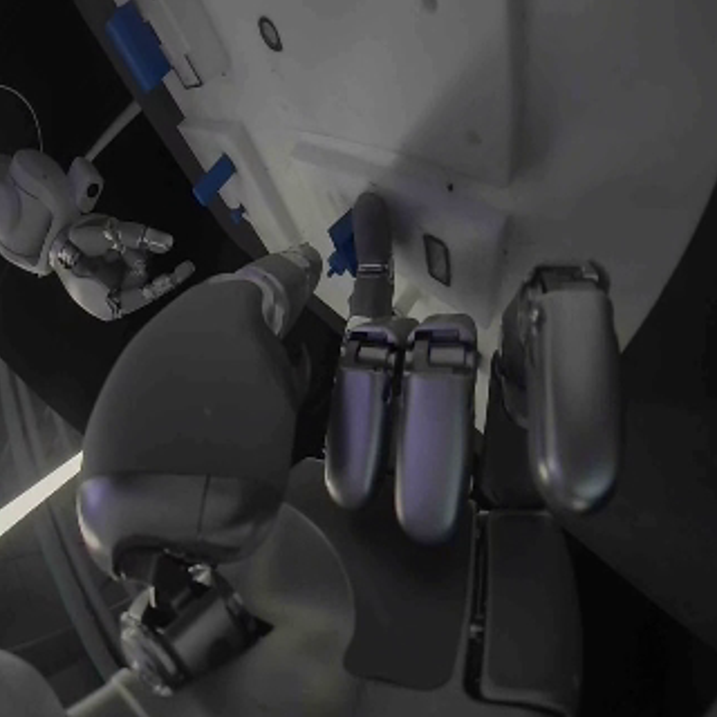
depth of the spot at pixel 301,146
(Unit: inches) ~5.8 in
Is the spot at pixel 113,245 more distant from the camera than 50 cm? nope
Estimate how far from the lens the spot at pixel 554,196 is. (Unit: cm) ~7.3 cm
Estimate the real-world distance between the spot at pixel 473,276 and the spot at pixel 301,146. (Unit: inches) ~4.2 in
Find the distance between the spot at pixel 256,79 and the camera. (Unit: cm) ~12.8 cm
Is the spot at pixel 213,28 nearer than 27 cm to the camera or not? yep
